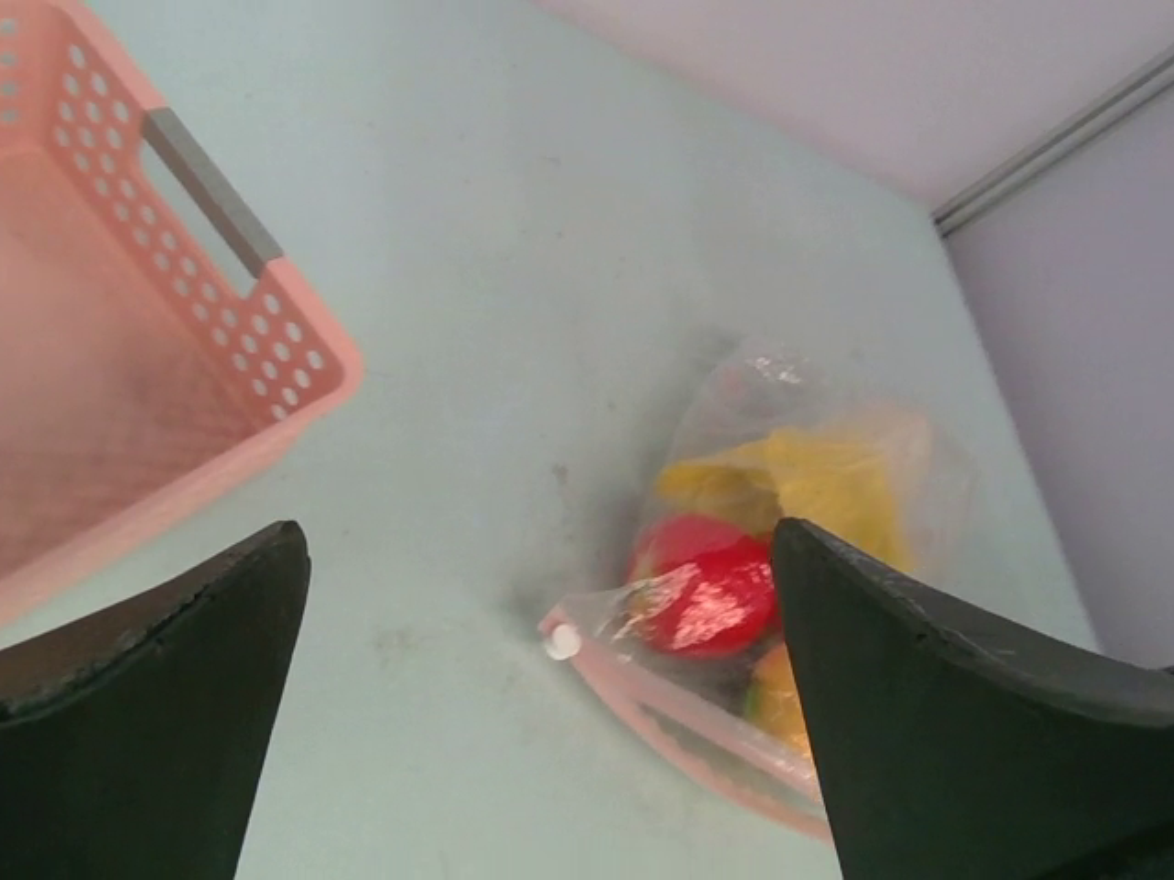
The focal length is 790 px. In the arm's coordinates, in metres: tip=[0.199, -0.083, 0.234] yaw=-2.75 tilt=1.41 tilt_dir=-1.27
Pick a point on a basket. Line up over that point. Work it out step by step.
Basket: at (35, 380)
Going straight down, the gripper lands at: (248, 717)
Offset right in the image ≈ -0.110 m
Offset up in the image ≈ 0.124 m
Image right, in the arm's axes = (cos(yaw), sin(yaw)) = (cos(-2.75), sin(-2.75)) = (-0.924, -0.382)
Image up, in the arm's axes = (-sin(yaw), cos(yaw)) = (0.382, -0.924)
Move = offset right * image right + offset up * image up = -0.110 * (-0.924, -0.382) + 0.124 * (0.382, -0.924) = (0.149, -0.073) m
Target = tip + move = (0.199, -0.083) + (0.149, -0.073) = (0.348, -0.156) m
Distance to move = sqrt(0.149^2 + (-0.073)^2) = 0.166 m
Lined up before moving (within 0.02 m)? 0.166 >= 0.02, so no
